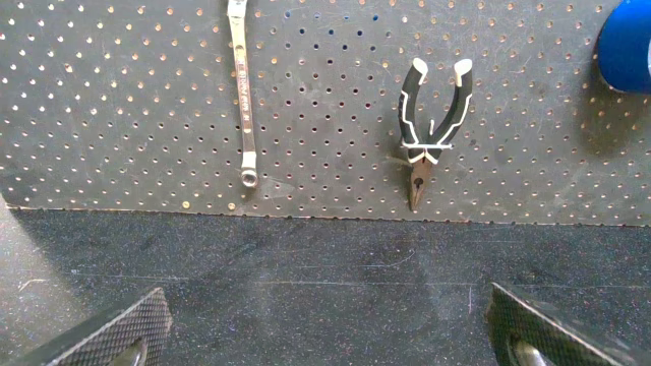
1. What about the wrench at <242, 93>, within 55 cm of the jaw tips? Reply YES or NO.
YES
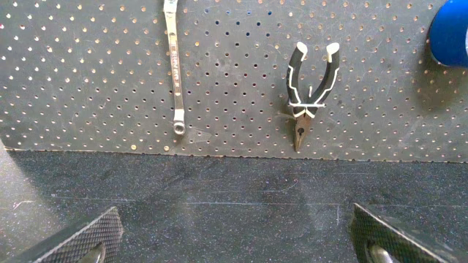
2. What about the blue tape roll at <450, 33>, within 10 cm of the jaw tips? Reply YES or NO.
NO
